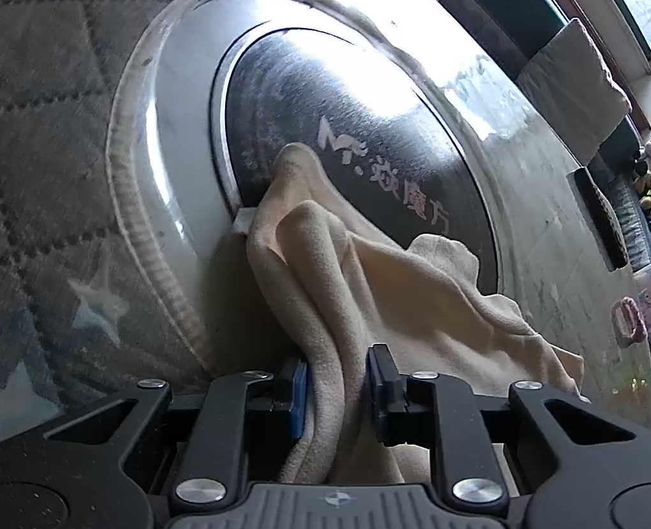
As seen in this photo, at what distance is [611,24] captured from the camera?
2131 millimetres

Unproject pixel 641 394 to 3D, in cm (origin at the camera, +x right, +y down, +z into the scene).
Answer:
(41.1, 17.7, 50.4)

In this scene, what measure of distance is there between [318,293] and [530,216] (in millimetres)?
327

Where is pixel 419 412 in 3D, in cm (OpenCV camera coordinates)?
(2.1, 3.3, 10.1)

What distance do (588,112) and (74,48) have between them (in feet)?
6.93

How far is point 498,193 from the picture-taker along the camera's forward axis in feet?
1.24

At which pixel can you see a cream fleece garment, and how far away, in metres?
(388, 302), 0.196 metres

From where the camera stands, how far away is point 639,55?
7.367 feet

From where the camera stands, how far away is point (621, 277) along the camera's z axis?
0.62 meters

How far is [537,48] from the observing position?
1.70m

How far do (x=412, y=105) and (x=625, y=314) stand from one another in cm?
45.8

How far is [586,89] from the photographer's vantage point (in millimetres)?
1697

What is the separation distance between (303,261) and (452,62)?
36.4 centimetres

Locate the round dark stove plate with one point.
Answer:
(369, 124)

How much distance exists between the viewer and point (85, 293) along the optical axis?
0.442 ft

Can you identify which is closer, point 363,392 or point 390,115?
point 363,392

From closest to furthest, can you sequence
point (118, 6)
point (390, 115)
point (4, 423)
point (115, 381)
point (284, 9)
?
point (4, 423) < point (115, 381) < point (118, 6) < point (284, 9) < point (390, 115)

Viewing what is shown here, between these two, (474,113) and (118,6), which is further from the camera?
(474,113)

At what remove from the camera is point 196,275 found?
6.58 inches
